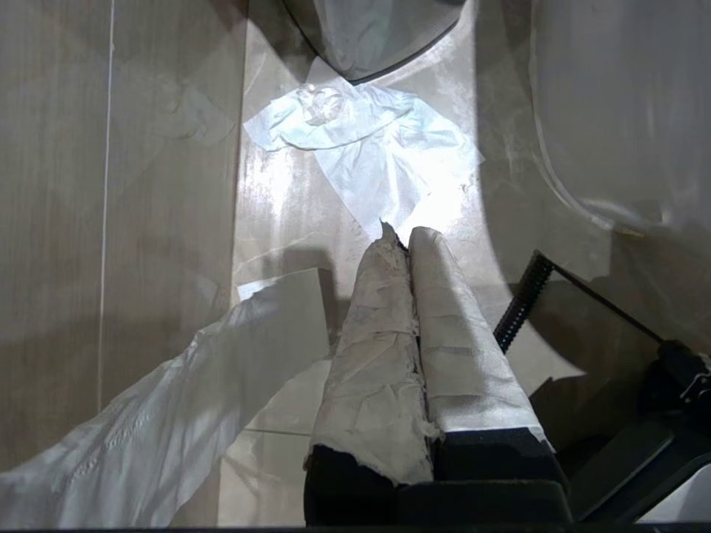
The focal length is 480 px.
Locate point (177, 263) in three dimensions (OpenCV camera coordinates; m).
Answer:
(-0.168, -0.003, 0.456)

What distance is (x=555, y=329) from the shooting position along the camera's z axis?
0.600 metres

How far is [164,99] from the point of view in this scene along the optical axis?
0.391 metres

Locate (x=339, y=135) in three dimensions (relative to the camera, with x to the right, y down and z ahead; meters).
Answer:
(-0.020, -0.157, 0.580)

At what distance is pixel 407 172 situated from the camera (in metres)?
0.584

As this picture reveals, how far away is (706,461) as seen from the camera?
35.1 cm

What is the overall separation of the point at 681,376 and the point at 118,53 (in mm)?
534

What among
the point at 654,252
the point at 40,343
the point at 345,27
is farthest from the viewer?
the point at 654,252

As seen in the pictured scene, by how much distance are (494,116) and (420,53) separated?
0.117 meters

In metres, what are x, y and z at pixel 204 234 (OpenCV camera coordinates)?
(-0.161, -0.034, 0.516)

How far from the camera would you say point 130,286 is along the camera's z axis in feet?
1.221

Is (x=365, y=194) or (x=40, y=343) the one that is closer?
(x=40, y=343)

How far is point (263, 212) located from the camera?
60.1cm

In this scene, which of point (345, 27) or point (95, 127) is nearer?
point (95, 127)

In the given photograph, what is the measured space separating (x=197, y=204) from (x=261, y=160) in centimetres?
13.7

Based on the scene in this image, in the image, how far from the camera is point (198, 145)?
473mm

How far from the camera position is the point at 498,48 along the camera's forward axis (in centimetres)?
59.0

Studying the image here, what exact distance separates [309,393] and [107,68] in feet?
1.466

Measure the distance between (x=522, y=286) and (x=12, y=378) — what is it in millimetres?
524

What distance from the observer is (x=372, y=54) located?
501 mm

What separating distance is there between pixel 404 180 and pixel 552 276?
22.0cm

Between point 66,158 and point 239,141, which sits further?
point 239,141

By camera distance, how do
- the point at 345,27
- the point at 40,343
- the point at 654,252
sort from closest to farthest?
the point at 40,343, the point at 345,27, the point at 654,252
